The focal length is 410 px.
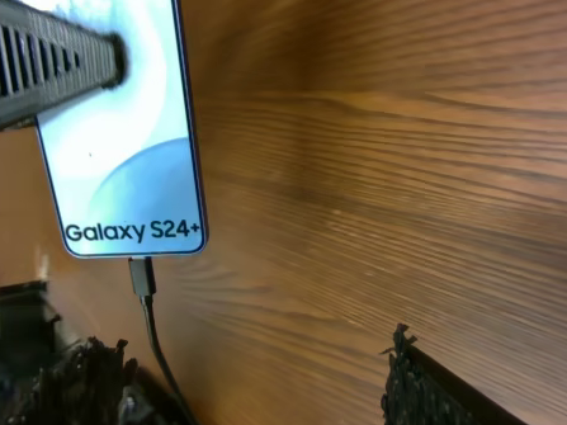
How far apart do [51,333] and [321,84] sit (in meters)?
3.52

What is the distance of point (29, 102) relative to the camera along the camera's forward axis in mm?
168

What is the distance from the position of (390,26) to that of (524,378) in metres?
0.22

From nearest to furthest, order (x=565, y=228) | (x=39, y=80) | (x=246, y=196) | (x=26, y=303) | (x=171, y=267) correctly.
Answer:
(x=39, y=80)
(x=565, y=228)
(x=246, y=196)
(x=171, y=267)
(x=26, y=303)

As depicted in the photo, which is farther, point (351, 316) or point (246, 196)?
point (246, 196)

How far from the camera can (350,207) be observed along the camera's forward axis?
0.29 metres

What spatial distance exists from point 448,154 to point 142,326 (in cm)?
45.1

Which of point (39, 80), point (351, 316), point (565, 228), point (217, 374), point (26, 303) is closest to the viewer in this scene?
point (39, 80)

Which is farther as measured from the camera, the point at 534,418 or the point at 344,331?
the point at 344,331

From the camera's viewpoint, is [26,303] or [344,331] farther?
[26,303]

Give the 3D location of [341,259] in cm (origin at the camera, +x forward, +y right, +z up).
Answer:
(30.2, 4.2, -3.4)

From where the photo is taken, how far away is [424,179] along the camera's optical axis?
0.25m

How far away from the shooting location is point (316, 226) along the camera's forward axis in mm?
316

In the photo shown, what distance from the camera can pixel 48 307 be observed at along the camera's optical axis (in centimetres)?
327.0

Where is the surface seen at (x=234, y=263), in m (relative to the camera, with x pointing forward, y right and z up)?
(0.388, -0.047, -0.048)

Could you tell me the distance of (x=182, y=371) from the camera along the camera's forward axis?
1.571ft

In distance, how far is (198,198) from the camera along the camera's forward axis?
0.625ft

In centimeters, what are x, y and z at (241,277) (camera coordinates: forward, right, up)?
(38.3, -3.9, -6.0)

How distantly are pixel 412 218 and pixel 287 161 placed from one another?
4.39 inches

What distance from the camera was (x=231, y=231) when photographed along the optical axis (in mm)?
387

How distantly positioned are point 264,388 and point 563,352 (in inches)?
9.70

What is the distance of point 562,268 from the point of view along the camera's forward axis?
0.690 feet

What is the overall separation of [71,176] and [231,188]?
19.9 cm
